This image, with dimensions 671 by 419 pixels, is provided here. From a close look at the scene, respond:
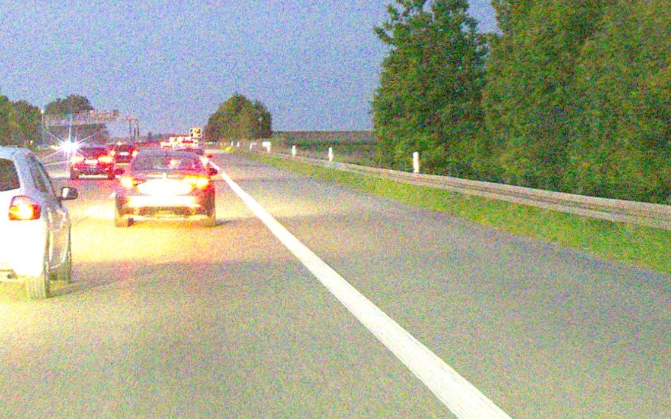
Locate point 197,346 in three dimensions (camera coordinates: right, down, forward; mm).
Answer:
(-1056, 1041, 19250)

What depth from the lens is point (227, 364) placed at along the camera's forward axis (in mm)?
17656

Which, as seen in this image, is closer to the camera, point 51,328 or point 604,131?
point 51,328

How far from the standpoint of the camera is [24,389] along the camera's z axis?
15764 mm

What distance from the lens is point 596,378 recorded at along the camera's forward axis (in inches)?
656

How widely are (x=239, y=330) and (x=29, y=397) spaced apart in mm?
5837

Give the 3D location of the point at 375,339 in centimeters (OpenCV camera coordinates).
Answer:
(31, 102, 1986)

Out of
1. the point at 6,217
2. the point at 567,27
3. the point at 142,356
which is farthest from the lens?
the point at 567,27

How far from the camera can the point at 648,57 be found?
48.5 metres

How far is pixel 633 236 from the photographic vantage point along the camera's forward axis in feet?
117

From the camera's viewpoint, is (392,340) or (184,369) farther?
(392,340)

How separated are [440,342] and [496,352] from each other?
0.89 meters

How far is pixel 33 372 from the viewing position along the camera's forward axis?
55.7 ft

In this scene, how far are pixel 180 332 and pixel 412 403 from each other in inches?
224

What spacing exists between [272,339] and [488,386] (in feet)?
14.0

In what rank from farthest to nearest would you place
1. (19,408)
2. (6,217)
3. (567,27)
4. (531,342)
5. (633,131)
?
(567,27)
(633,131)
(6,217)
(531,342)
(19,408)

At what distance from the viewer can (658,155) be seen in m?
45.6

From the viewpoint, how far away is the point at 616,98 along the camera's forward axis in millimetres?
50559

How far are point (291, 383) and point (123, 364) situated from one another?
172cm

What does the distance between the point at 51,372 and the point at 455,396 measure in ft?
10.1

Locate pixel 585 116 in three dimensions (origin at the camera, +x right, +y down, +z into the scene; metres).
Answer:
(5.69, -2.10, 57.77)

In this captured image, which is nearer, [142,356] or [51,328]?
[142,356]

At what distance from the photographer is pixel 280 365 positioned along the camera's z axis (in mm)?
17681
